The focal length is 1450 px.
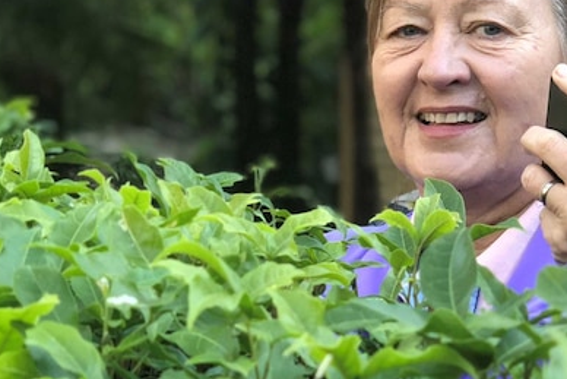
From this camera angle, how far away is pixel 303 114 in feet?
43.1

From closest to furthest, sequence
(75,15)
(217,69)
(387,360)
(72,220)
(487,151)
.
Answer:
(387,360)
(72,220)
(487,151)
(217,69)
(75,15)

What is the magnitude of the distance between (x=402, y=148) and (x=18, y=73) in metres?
11.9

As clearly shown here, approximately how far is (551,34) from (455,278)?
3.96 ft

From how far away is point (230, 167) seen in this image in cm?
1138

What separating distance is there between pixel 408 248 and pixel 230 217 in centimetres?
17

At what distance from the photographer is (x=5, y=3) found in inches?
638

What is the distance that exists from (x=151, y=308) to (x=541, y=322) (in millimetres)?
300

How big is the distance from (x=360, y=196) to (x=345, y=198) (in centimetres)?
11

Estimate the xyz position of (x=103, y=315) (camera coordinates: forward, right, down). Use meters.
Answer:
(1.06, -0.13, 0.09)

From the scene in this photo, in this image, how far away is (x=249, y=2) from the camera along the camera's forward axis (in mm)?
11690

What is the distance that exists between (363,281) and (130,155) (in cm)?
34

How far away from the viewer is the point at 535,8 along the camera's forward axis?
84.3 inches

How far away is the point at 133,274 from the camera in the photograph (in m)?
1.04

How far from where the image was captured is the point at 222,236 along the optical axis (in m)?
1.25

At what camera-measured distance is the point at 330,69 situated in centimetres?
1452

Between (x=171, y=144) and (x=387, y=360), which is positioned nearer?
(x=387, y=360)

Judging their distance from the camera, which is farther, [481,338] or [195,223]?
[195,223]

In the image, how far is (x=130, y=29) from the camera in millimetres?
17187

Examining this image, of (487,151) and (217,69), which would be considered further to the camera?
(217,69)

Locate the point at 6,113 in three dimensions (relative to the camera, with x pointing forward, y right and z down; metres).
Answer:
(3.01, -0.57, -0.16)

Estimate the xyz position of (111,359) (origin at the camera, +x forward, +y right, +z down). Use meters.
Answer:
(1.06, -0.13, 0.12)

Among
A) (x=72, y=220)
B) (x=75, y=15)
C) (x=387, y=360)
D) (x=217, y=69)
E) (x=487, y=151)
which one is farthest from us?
(x=75, y=15)
